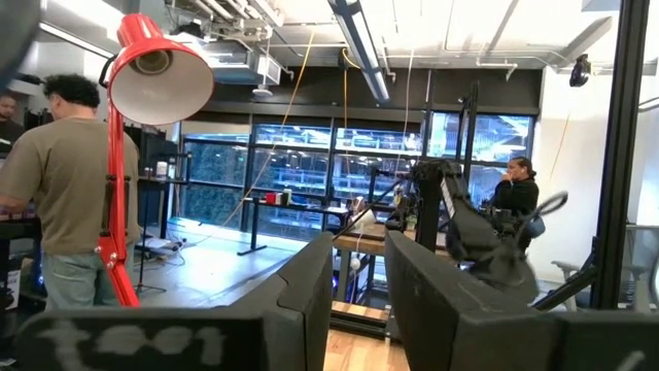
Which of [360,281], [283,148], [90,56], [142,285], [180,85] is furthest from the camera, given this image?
[283,148]

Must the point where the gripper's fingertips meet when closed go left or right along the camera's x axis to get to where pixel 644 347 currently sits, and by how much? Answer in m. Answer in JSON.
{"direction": "right", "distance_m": 0.024}

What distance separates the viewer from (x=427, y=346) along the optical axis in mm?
74

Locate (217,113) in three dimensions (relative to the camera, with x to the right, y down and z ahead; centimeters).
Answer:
(-186.9, -123.4, 546.0)

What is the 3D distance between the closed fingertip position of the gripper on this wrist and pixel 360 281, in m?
2.858

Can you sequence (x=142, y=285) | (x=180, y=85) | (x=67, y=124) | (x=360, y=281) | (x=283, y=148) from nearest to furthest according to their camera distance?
1. (x=180, y=85)
2. (x=67, y=124)
3. (x=360, y=281)
4. (x=142, y=285)
5. (x=283, y=148)

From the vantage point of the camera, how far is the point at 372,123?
16.279 ft

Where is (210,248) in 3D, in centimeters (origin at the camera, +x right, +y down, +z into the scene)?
(-173.6, 85.5, 477.2)

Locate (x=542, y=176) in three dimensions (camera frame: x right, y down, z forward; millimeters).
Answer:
(2448, -145, 3851)

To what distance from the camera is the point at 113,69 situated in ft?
1.243

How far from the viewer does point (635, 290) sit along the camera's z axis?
7.806ft

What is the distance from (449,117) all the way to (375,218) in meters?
2.674

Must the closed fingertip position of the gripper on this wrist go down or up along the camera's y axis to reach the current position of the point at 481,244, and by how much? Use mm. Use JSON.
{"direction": "down", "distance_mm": 68}

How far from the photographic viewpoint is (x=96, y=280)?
5.467 ft

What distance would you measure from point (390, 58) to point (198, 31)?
2472mm

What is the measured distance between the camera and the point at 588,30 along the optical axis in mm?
3466

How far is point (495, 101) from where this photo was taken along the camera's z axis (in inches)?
179.18

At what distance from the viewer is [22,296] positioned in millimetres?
2177

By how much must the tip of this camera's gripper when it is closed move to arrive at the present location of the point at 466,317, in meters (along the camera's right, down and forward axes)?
(0.013, 0.003, -0.052)

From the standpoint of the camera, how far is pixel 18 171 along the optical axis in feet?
4.539

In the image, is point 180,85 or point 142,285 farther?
point 142,285

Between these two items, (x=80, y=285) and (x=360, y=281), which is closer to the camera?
(x=80, y=285)

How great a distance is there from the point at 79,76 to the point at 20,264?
4.676 ft

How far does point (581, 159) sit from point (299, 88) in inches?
151.53

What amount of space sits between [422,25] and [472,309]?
4232mm

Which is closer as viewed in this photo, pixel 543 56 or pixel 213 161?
pixel 543 56

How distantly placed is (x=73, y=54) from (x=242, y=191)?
2659 mm
